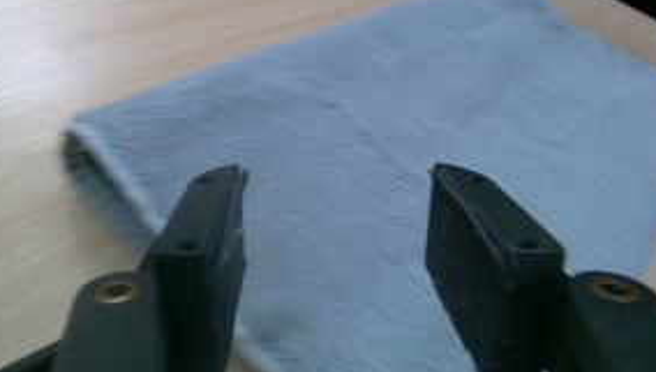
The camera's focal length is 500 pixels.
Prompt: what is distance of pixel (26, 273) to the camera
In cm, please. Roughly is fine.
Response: 16 centimetres

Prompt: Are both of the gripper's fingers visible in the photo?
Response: Yes, both gripper fingers are visible.

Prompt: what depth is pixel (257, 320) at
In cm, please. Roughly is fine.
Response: 17 centimetres

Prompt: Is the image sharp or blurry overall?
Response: Somewhat blurry

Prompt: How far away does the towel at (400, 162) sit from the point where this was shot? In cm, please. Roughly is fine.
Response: 25 centimetres

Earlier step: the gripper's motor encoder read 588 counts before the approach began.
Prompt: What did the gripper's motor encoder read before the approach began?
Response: It read 588 counts.

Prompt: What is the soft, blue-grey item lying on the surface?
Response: It is a folded cloth that looks like a towel.

